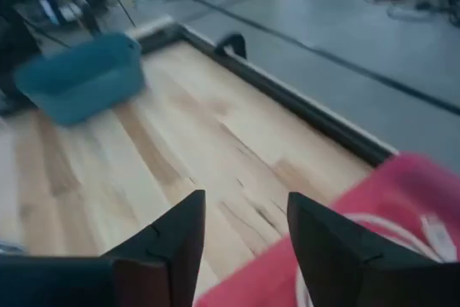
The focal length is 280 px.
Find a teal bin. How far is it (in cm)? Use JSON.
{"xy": [76, 82], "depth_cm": 55.5}
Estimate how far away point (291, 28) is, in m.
2.680
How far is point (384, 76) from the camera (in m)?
1.926
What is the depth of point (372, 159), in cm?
32.8
